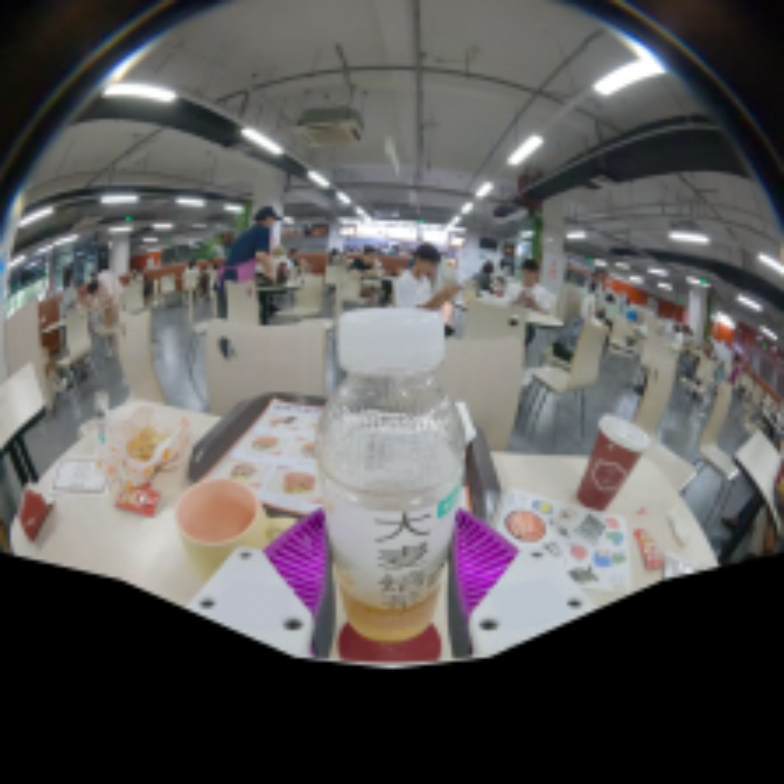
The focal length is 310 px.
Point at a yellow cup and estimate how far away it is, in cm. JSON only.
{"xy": [215, 519], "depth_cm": 24.1}
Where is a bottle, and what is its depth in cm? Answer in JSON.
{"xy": [390, 453], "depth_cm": 9.0}
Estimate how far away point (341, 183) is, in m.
6.116
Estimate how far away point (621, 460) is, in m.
0.312
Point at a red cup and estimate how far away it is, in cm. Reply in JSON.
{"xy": [617, 446], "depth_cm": 31.3}
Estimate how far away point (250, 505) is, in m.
0.245
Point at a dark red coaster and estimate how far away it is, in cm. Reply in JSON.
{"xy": [351, 645], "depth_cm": 19.2}
